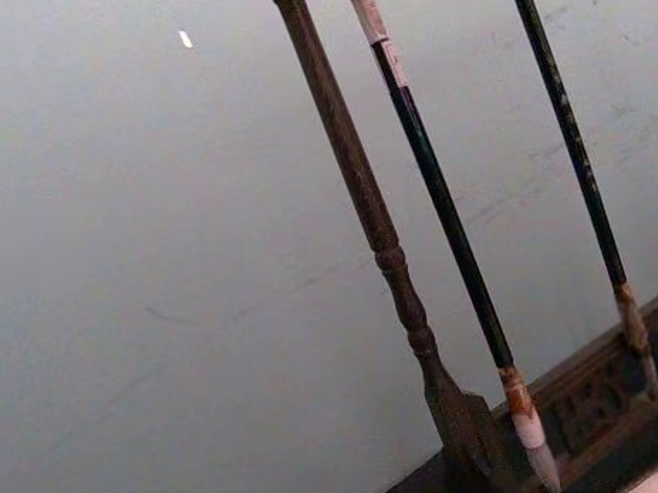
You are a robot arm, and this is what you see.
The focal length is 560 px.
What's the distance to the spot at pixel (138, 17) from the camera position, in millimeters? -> Around 340 millimeters.
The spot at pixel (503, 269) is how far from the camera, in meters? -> Around 0.440 meters.
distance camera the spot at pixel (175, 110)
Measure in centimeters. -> Around 35.2 centimeters.
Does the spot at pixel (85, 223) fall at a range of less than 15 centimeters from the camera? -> No.
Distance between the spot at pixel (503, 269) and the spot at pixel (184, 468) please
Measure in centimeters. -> Around 27.8 centimeters.
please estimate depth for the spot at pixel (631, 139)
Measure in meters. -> Around 0.466 meters.
